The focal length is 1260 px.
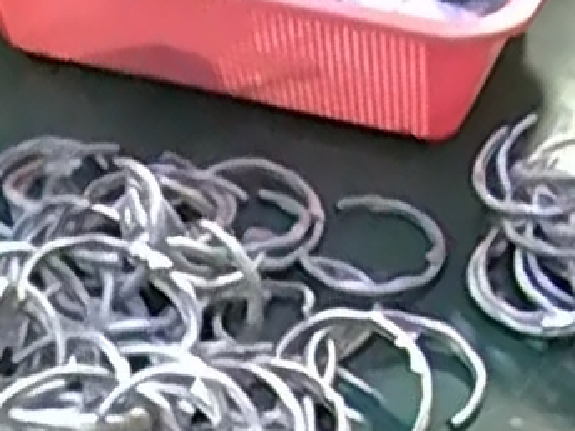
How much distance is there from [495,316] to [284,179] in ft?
0.379

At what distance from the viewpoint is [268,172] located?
1.785 feet

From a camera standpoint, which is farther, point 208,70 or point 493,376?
point 208,70

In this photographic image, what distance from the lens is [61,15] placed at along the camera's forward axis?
591mm

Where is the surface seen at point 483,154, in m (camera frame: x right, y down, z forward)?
(0.082, -0.025, 0.520)

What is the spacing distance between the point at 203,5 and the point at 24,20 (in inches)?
4.36

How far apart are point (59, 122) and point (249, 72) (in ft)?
0.331

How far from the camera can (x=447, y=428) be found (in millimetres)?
442

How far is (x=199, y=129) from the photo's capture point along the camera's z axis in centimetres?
60.1

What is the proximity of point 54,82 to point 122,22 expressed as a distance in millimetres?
65

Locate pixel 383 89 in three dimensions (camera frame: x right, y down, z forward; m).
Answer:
(0.042, -0.055, 0.547)

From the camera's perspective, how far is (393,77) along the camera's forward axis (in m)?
0.537

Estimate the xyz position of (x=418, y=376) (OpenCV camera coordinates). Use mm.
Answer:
(47, 57, 446)

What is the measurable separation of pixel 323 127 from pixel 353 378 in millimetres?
156

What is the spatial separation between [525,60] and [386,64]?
12.0 centimetres

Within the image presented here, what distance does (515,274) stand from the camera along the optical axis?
49.4 cm

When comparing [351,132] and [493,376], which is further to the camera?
[351,132]

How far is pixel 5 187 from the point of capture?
0.533m

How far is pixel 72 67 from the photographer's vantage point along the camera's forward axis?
2.041 feet

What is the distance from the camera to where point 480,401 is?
17.67 inches

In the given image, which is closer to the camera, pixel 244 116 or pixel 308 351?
pixel 308 351
